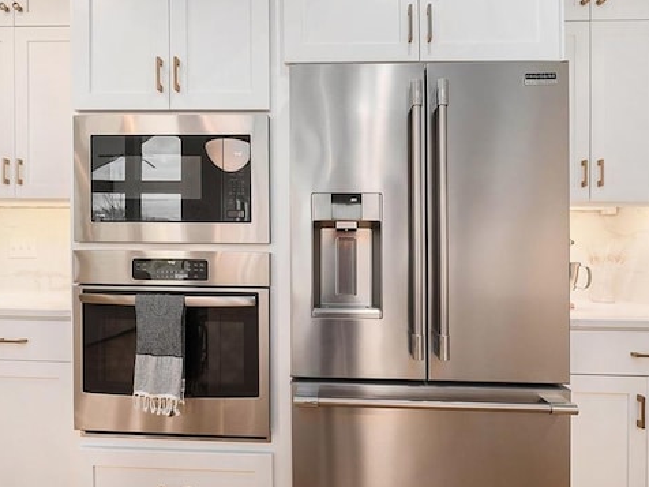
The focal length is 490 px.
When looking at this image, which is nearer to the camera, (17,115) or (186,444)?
(186,444)

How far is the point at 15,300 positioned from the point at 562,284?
223 centimetres

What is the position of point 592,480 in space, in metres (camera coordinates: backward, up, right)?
(-1.82, -0.89, 1.01)

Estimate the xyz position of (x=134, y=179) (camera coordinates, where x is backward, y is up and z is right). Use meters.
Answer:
(-1.79, 0.23, -0.70)

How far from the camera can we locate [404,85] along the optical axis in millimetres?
1514

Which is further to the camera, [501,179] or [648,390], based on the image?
[648,390]

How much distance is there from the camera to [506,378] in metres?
1.48

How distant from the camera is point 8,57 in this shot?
7.22ft

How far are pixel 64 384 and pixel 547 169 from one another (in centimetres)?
193

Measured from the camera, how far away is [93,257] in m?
1.79

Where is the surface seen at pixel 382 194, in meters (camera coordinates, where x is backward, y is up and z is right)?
(-1.51, 0.15, 0.18)

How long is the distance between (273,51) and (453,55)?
0.64m

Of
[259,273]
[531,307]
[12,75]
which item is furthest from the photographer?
[12,75]

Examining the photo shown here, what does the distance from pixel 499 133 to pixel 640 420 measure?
4.00 ft

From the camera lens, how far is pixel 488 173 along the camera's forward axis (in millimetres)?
1483

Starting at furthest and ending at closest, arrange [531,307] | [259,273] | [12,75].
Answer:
[12,75]
[259,273]
[531,307]

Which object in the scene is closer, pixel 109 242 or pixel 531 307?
pixel 531 307

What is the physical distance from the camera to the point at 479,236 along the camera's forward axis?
148 cm

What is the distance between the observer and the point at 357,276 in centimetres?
158

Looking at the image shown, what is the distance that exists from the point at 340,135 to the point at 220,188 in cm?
52

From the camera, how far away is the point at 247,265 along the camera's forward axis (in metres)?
1.76

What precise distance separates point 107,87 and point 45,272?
120 cm

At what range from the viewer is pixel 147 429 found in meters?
1.77
